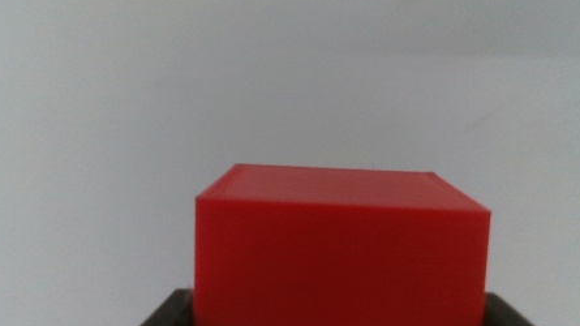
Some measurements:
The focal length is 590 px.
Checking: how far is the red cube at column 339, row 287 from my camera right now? That's 4.3 in.
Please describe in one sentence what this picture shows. The picture shows a plain red block between the dark fingers of a gripper at the bottom of the view, against a pale grey background.
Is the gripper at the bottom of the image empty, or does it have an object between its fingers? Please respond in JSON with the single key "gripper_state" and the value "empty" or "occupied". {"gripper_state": "occupied"}
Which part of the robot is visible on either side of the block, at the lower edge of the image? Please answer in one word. Gripper
